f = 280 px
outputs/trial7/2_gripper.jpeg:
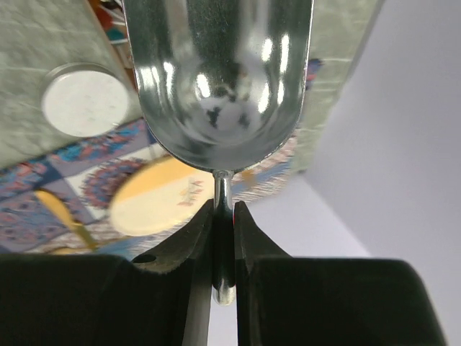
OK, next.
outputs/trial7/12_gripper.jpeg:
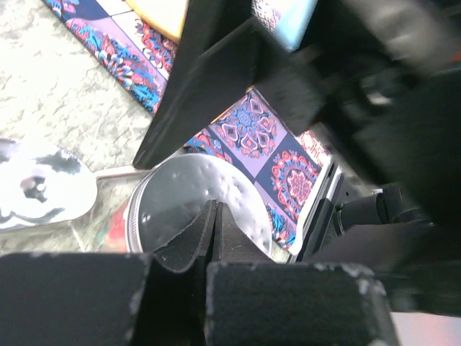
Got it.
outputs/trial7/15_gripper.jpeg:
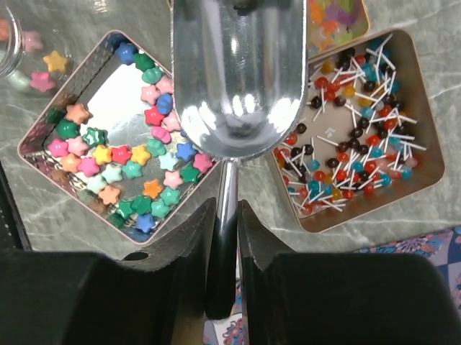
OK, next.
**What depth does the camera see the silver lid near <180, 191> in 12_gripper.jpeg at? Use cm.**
14.5

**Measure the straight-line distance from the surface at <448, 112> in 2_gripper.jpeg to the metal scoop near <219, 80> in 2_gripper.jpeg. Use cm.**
44.6

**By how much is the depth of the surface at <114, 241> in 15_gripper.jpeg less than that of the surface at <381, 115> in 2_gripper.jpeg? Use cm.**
15.6

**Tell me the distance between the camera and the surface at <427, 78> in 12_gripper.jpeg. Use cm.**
6.9

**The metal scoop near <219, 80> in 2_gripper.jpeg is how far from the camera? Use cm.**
11.8

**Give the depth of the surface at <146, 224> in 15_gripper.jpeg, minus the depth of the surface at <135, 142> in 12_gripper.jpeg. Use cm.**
9.2

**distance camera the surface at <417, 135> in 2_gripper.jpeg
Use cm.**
47.5

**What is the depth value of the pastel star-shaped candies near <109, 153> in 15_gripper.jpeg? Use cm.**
33.2

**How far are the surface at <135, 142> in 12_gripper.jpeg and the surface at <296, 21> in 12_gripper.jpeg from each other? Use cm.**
18.6

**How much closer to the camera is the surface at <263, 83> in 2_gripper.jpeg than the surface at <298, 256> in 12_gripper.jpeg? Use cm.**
20.7

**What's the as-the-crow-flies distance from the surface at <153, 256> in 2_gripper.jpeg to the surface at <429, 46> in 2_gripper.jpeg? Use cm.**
50.0

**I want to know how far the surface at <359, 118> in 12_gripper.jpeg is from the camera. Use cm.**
12.4

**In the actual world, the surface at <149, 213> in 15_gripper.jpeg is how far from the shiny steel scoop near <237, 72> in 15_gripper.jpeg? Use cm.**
27.0

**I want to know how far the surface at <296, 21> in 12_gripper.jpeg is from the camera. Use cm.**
10.8

